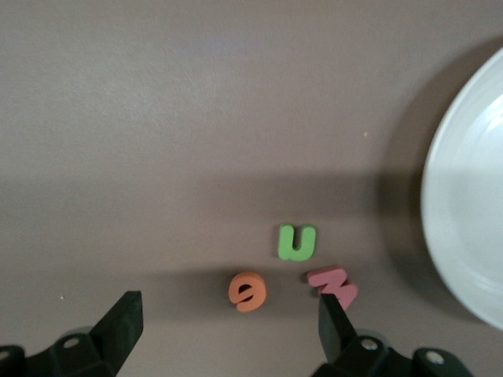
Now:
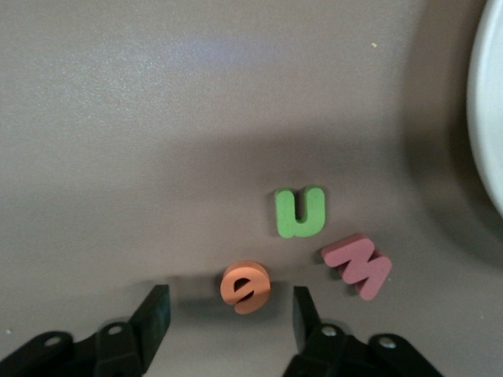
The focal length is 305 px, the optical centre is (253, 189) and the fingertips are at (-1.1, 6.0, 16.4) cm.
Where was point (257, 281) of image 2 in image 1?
[257, 288]
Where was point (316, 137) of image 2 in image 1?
[316, 189]
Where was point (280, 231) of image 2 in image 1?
[280, 254]
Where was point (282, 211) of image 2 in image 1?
[283, 240]
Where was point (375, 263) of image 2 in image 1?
[345, 288]
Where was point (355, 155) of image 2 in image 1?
[342, 207]
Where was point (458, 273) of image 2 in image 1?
[405, 304]
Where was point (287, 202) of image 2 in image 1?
[288, 233]
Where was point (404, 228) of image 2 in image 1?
[370, 266]
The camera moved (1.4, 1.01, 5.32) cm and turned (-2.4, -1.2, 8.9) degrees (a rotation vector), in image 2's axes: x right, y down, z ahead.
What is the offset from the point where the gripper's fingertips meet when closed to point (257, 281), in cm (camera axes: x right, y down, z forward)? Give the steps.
Match in image 1: (257, 288)
Lens distortion: small
Corrected for the turn = (257, 288) rotated by (2.4, 1.2, -8.9) degrees = (277, 272)
Shift in x = 277 - 257 = 20 px
Pixels from centre = 277 - 253 = 24 px
Depth = (focal length * move right - pixels from centre * move ahead) / shift = (305 * 1.4 - 24 * 5.32) / 20 = (427 - 127.68) / 20 = 299.32 / 20 = 15.0 cm
Right of the camera = (x - centre x) * depth / focal length = (257 - 253) * 15.0 / 305 = 0.2 cm
Down from the camera = (y - centre y) * depth / focal length = (281 - 189) * 15.0 / 305 = 4.5 cm
From the fingertips = (right, down, depth) - fingertips = (0.2, 4.5, 15.0) - (-1.1, 6.0, 16.4) = (1.3, -1.5, -1.4) cm
Is that point where the fingertips would close? maybe
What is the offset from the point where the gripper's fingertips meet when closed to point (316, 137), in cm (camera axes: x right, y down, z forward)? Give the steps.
Match in image 1: (316, 189)
Lens distortion: small
Corrected for the turn = (316, 189) rotated by (2.4, 1.2, -8.9) degrees = (321, 166)
Shift in y = 166 - 137 = 29 px
Pixels from centre = 166 - 189 = -23 px
Depth = (focal length * move down - pixels from centre * move ahead) / shift = (305 * 1.01 - (-23) * 5.32) / 29 = (308.05 - (-122.36)) / 29 = 430.41 / 29 = 14.8 cm
Right of the camera = (x - centre x) * depth / focal length = (316 - 253) * 14.8 / 305 = 3.1 cm
Down from the camera = (y - centre y) * depth / focal length = (137 - 189) * 14.8 / 305 = -2.5 cm
From the fingertips = (right, down, depth) - fingertips = (3.1, -2.5, 14.8) - (-1.1, 6.0, 16.4) = (4.2, -8.5, -1.6) cm
Is that point where the fingertips would close? no
